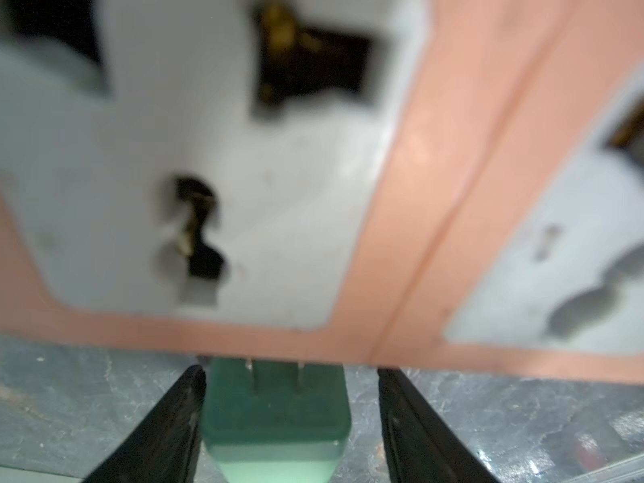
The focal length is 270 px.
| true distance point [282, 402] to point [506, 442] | 155 mm. |
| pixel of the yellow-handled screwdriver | Yellow-handled screwdriver not found. |
